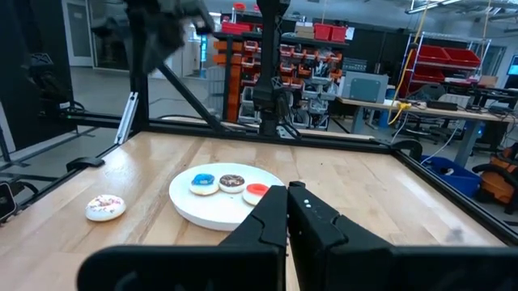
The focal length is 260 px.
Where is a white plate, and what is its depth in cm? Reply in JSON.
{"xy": [216, 211], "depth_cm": 39.6}
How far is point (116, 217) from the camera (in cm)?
36.5
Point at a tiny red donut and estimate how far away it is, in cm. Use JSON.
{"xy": [257, 189], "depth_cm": 44.6}
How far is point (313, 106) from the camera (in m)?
2.081
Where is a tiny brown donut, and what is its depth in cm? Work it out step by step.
Pixel: (231, 181)
Edge pixels: (219, 183), (244, 183)
Size in the image = 244 - 219 = 25 px
Physical size: about 4.3 cm
Depth = focal length * physical size / size in the image = 260 * 4.3 / 25 = 44.7 cm
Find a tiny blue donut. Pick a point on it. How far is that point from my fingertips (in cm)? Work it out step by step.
Where the fingertips would meet: at (285, 191), depth: about 10.9 cm
Tiny blue donut: at (204, 179), depth: about 45.9 cm
Ahead = object depth - fingertip depth = 45.9 - 10.9 = 35.0 cm
Right of the fingertips: about -10.8 cm
Down from the fingertips: about 3.8 cm
Distance = sqrt(ahead^2 + right^2 + down^2) = sqrt(35.0^2 + (-10.8)^2 + 3.8^2) = 36.8 cm
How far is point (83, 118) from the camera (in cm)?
71.7
